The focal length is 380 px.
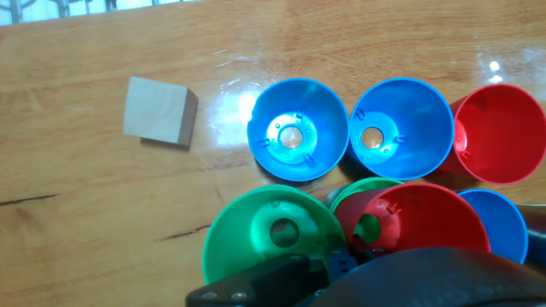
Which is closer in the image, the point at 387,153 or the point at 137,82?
the point at 137,82

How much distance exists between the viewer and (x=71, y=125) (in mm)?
367

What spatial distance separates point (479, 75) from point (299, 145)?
19.3 centimetres

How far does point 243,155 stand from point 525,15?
0.317 meters

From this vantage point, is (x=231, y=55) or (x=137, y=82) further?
(x=231, y=55)

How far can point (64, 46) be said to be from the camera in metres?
0.369

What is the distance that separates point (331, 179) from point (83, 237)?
0.242m

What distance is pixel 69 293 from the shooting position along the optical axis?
0.363 meters

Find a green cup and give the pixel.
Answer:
[272, 234]

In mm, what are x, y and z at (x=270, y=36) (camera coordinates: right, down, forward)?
(-7, -116, 378)

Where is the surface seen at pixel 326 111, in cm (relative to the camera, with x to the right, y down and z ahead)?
(4.1, -3.7, 32.6)

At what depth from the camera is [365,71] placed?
14.98 inches

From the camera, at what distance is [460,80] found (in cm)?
38.4

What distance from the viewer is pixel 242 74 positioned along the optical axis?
37.5cm

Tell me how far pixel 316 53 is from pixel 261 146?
0.111 meters

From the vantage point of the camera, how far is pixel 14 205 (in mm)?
363

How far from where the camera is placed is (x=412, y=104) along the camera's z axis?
12.69 inches

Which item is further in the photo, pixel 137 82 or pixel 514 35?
pixel 514 35
